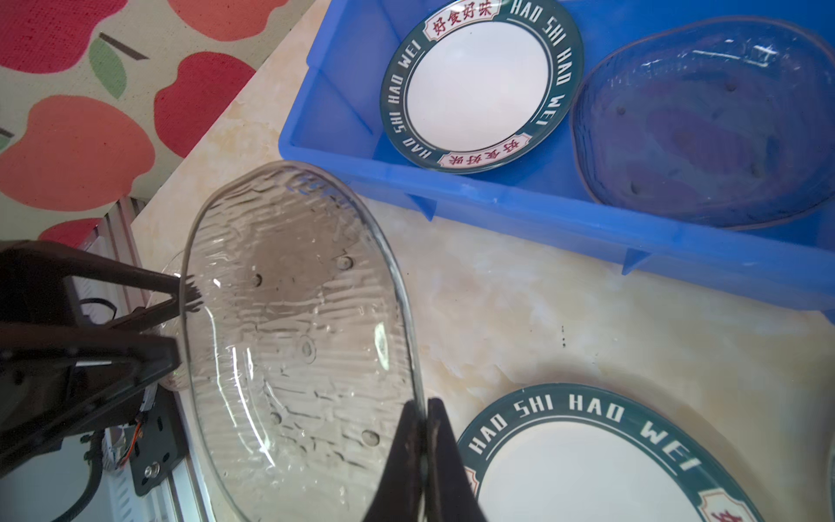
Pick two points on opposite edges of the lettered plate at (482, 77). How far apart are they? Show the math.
Physical size: about 17.6 cm
Opposite edges: (382, 87), (578, 87)
Size in the image = 578 - 382 = 196 px
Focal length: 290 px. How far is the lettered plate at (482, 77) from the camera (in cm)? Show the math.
Distance from the camera = focal length * physical size / size in the image = 290 * 17.6 / 196 = 26.0 cm
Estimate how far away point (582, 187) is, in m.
0.226
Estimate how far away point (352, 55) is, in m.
0.251
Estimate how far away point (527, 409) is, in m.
0.200
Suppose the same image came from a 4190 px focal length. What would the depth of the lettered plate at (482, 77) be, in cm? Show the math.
Distance from the camera = focal length * physical size / size in the image = 4190 * 17.6 / 196 = 376.2 cm
